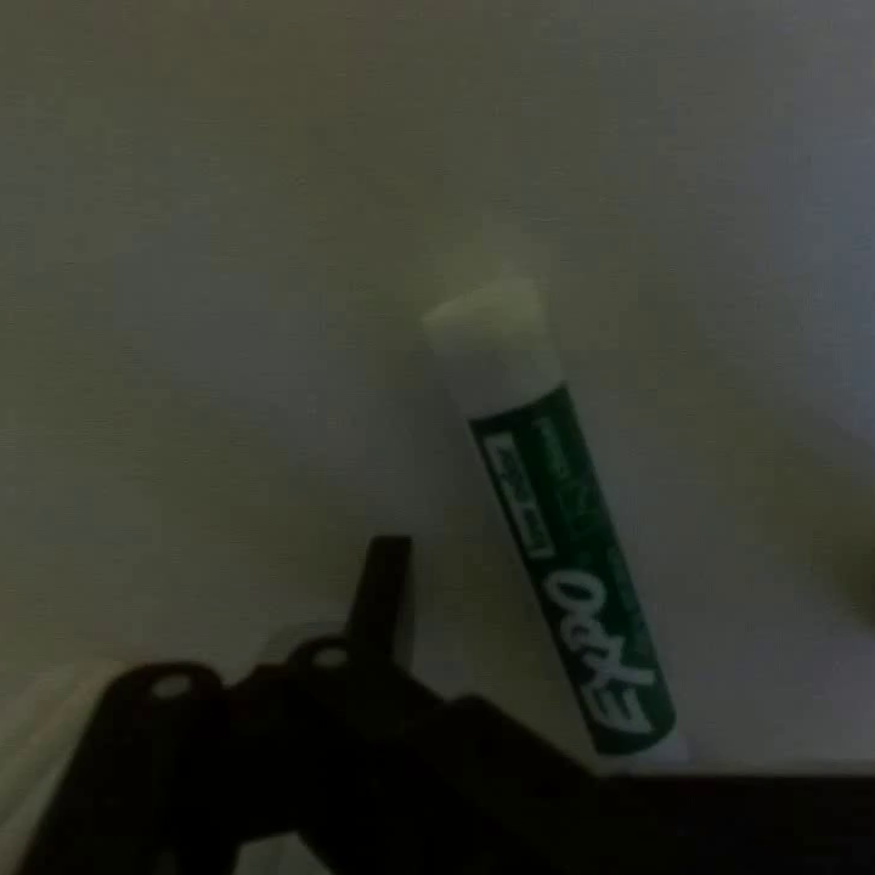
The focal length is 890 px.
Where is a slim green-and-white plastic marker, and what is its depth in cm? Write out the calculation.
Location: (490, 342)
Endpoints: (516, 546), (609, 515)
Size in pixels = sqrt((609 - 516)^2 + (546 - 515)^2) = 98 px
True size ≈ 1.6 cm
Distance from the camera = focal length * true size / size in pixels = 890 * 1.6 / 98 = 14.5 cm
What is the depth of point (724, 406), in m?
0.151
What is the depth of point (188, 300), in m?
0.149
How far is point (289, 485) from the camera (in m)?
0.157
